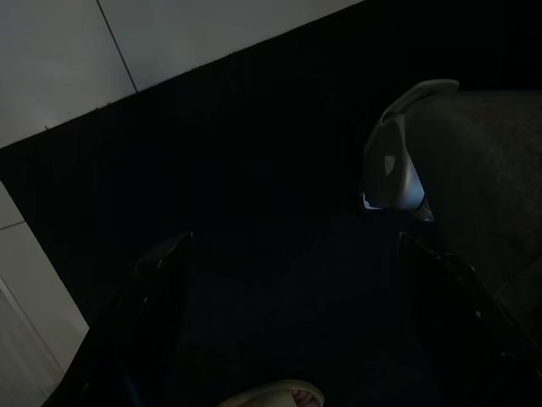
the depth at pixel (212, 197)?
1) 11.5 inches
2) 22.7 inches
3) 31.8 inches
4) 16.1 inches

4

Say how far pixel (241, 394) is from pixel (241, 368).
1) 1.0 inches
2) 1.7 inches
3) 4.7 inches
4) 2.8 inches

2

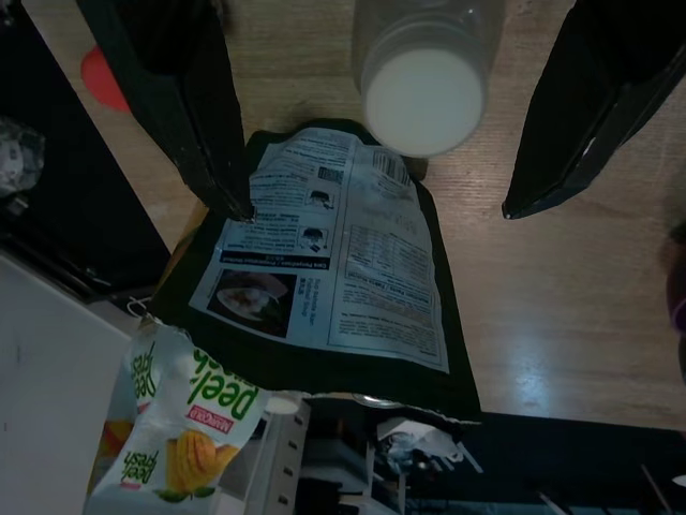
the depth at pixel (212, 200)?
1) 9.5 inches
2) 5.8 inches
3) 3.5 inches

3

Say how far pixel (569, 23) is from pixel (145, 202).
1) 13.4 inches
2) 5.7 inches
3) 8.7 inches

1

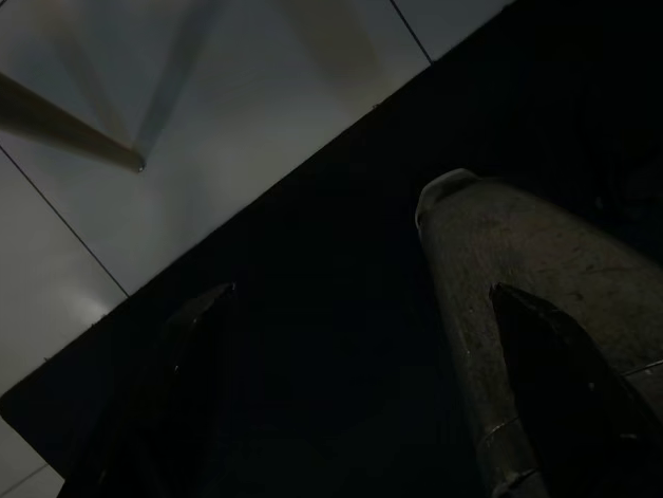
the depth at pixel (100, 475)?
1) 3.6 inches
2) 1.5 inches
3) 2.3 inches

3

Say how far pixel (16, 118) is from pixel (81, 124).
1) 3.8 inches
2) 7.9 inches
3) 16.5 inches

1

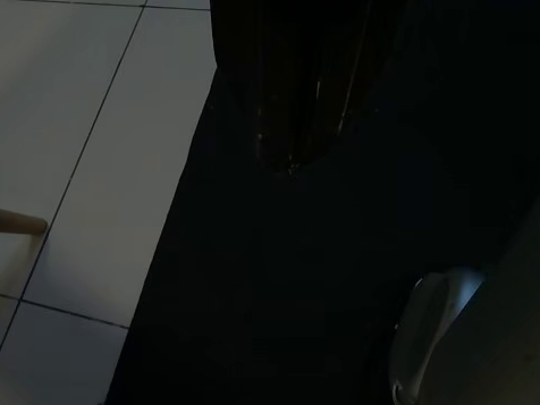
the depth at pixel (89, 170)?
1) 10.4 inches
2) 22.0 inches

2

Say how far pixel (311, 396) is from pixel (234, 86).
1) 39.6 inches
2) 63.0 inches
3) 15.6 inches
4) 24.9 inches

3

